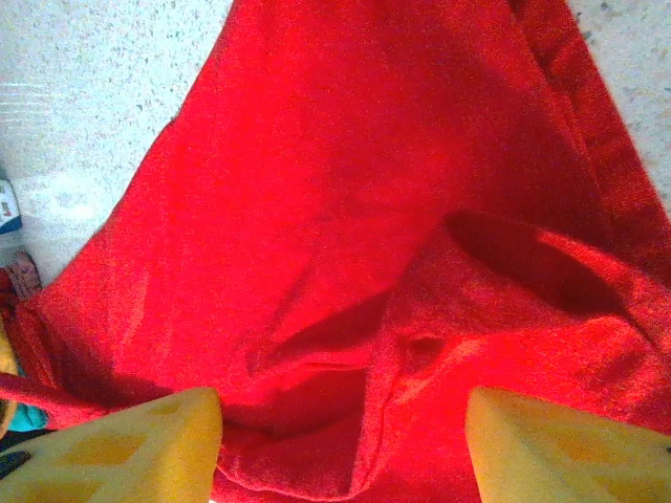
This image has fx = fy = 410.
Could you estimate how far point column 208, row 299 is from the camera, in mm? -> 218 mm.
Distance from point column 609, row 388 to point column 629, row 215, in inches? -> 1.7 in.
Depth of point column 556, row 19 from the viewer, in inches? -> 3.8 in.
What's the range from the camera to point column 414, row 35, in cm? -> 11.7 cm.
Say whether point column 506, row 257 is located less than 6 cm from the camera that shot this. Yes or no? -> No.
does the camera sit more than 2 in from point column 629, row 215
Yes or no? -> Yes.
